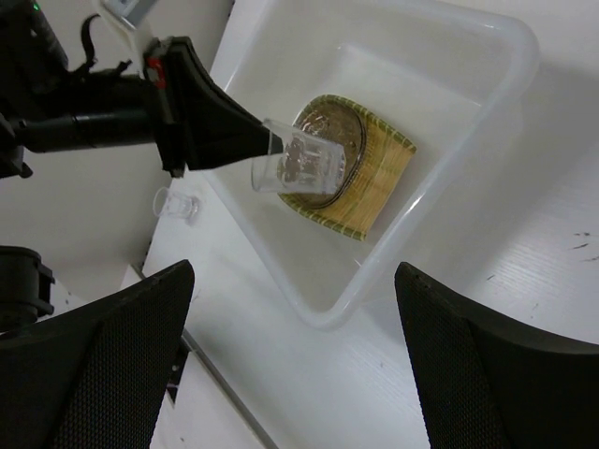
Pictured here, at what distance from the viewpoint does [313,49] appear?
1.843 ft

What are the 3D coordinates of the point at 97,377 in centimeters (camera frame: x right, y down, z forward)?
(-4.7, 3.5, 8.2)

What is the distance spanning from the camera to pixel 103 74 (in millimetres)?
281

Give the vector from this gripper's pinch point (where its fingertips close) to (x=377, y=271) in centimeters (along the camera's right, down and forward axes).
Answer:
(6.6, 2.4, 16.6)

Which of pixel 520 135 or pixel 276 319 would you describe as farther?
pixel 276 319

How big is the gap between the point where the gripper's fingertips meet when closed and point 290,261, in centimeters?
27.4

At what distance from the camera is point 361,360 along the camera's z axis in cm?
44.9

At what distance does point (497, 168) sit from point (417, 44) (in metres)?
0.164

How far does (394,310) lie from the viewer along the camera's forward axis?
431 millimetres

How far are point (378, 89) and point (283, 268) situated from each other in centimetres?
28.6

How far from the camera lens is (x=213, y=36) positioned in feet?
2.985

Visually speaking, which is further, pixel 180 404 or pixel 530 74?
pixel 180 404

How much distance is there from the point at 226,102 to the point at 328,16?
0.288 metres

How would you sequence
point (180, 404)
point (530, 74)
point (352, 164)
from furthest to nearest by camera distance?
point (180, 404) → point (352, 164) → point (530, 74)

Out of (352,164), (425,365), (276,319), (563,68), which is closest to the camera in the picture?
(425,365)

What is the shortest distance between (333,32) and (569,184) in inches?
15.08

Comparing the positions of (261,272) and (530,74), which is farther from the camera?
(261,272)

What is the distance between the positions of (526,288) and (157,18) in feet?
2.937

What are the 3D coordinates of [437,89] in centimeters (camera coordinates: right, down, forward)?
(15.7, -16.1, 44.4)

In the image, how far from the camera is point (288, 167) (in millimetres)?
344

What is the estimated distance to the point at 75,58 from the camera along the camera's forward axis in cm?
74.7

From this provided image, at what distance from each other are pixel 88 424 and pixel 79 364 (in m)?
0.015

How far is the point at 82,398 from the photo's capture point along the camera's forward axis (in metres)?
0.076

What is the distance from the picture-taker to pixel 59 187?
2.658 ft

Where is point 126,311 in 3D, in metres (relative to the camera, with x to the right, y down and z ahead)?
(-0.047, 0.023, 0.094)

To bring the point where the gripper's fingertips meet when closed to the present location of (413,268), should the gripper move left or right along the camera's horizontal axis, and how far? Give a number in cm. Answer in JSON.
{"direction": "right", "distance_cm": 4.4}

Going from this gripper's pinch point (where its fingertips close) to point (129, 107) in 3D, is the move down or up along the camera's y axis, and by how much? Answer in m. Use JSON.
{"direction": "up", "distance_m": 0.107}
